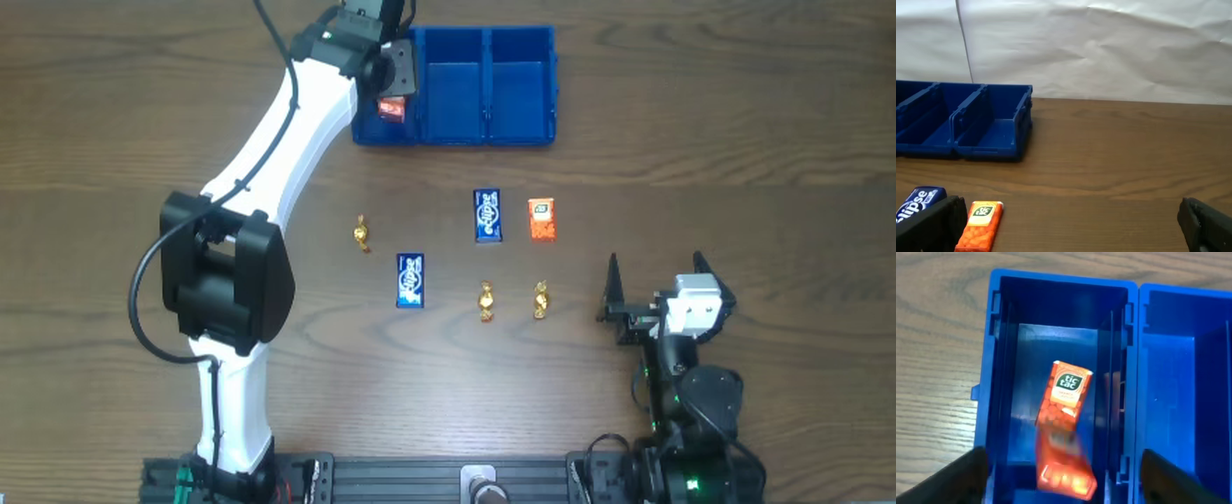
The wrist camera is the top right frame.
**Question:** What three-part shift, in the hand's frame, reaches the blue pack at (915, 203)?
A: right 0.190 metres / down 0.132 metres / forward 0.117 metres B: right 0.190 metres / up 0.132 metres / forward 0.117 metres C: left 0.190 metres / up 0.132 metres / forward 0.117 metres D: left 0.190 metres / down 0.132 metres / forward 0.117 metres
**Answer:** D

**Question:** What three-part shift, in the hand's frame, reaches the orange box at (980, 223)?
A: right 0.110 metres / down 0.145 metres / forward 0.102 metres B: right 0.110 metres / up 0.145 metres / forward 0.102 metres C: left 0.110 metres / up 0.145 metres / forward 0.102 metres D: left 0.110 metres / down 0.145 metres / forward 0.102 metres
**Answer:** D

